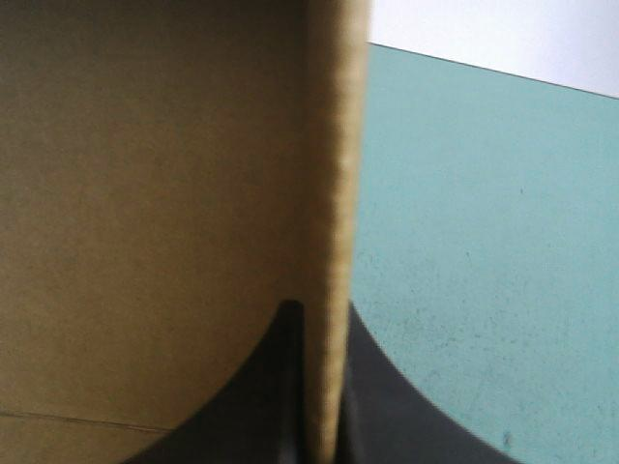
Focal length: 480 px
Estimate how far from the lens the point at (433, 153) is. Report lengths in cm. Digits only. 46
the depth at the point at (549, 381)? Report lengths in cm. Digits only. 38
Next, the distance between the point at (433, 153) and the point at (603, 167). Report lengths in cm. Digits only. 17
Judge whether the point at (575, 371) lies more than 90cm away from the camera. no
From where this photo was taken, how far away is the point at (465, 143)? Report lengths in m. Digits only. 0.46
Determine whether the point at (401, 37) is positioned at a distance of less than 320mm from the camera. no
